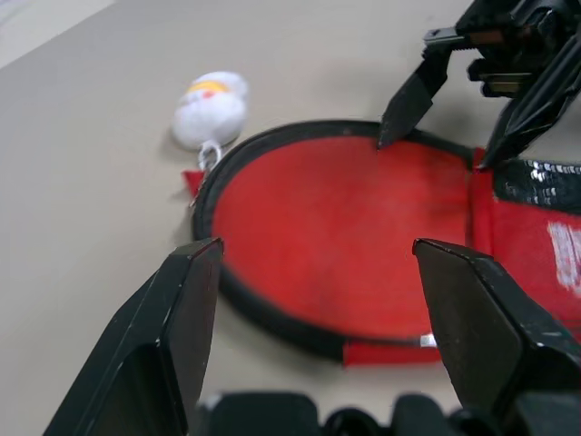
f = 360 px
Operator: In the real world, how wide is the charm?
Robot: 5.2 centimetres
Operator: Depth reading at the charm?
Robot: 25.1 centimetres
